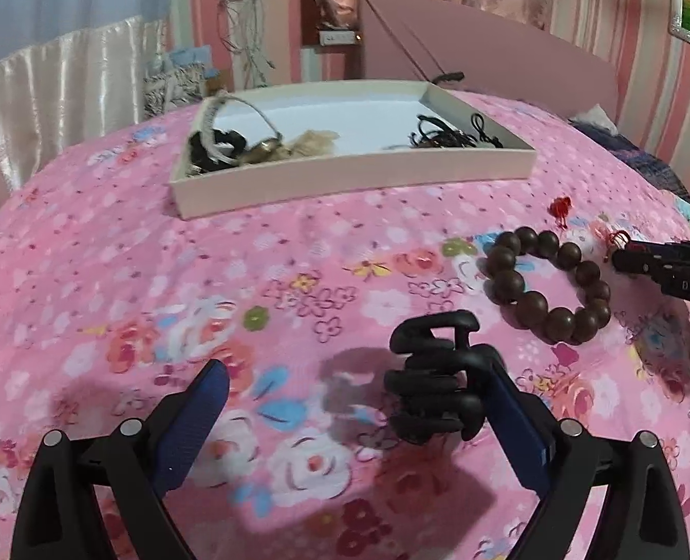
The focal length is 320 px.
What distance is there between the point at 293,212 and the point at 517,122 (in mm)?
380

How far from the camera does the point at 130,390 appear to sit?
0.399 feet

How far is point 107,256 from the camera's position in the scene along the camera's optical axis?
0.608ft

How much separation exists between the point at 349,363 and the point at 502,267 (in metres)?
0.11

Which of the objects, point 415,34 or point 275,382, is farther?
point 415,34

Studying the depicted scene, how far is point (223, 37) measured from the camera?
3.031 feet

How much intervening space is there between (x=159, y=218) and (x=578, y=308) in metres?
0.31

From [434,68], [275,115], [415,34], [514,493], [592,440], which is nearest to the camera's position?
[592,440]

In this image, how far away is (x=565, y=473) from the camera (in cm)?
4.8

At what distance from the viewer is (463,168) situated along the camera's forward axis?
9.75 inches

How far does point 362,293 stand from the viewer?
6.60 inches

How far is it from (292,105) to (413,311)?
0.35m

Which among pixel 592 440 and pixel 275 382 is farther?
pixel 275 382

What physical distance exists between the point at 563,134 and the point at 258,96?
0.48m

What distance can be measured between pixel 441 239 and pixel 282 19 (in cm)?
129.0

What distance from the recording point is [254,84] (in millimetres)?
1104

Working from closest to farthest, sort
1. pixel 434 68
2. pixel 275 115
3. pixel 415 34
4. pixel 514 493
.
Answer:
1. pixel 514 493
2. pixel 275 115
3. pixel 415 34
4. pixel 434 68

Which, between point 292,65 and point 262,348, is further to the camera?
point 292,65

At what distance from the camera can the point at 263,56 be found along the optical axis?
3.378 ft

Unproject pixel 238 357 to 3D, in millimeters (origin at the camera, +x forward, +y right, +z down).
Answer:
(141, -50, 36)

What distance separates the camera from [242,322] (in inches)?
6.06

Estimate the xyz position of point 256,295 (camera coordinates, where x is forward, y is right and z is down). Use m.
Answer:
(0.166, -0.048, 0.009)

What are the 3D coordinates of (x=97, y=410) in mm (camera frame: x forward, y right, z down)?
(111, -122, 65)
